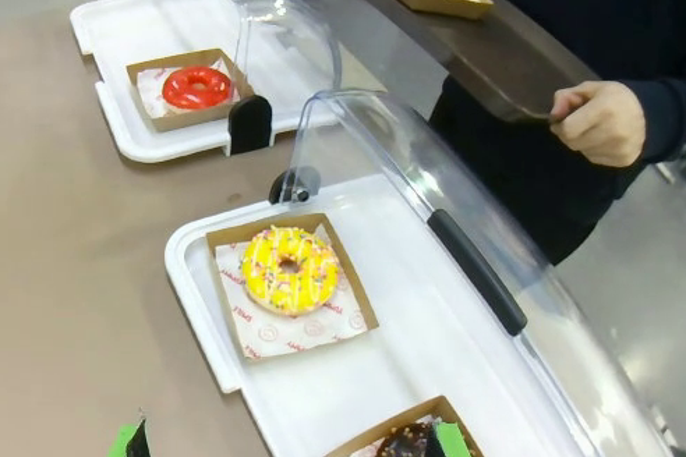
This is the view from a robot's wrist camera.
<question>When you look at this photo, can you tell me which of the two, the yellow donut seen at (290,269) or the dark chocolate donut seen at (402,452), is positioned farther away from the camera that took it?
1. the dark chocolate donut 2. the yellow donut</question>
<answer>2. the yellow donut</answer>
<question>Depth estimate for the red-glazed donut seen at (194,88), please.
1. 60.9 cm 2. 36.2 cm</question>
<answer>1. 60.9 cm</answer>
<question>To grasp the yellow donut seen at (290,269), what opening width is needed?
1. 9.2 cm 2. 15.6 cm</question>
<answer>1. 9.2 cm</answer>
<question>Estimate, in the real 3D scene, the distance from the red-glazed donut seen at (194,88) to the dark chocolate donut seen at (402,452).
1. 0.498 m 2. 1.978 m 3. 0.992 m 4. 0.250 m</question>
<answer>1. 0.498 m</answer>
